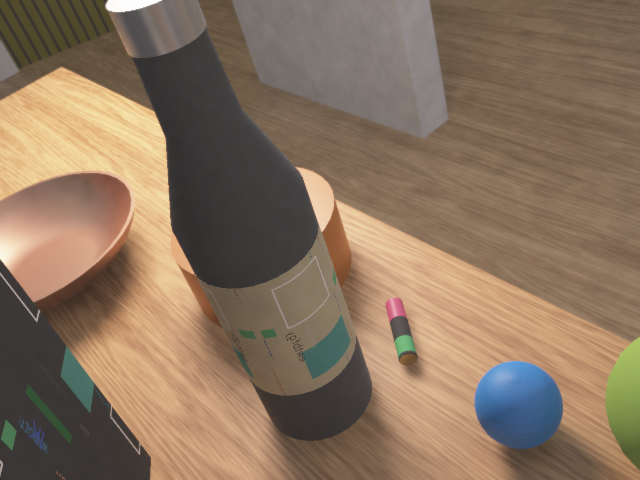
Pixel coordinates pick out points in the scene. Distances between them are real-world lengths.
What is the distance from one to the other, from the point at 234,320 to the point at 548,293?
120.8cm

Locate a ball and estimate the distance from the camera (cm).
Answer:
[518, 404], 30.2 cm

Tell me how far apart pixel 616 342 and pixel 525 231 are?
48.68 inches

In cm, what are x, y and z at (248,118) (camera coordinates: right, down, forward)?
(-2.8, -4.8, 27.1)

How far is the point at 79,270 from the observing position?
0.521 metres

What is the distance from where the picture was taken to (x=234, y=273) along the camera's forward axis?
28.1 cm

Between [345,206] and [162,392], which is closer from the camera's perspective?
[162,392]

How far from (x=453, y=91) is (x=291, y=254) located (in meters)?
1.899

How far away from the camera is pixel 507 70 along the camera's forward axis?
6.859ft

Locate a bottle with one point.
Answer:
(247, 228)

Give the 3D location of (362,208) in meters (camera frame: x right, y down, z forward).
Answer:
(0.109, -0.081, 1.767)

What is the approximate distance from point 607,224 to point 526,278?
23.2 cm

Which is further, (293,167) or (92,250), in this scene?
(92,250)

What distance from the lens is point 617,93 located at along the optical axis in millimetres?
1855

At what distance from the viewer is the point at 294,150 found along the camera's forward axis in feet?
6.768

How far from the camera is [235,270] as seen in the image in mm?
280

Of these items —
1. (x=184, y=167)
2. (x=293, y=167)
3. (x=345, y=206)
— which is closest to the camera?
(x=184, y=167)

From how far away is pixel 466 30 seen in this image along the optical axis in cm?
235.7

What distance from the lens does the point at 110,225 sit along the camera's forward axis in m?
0.548
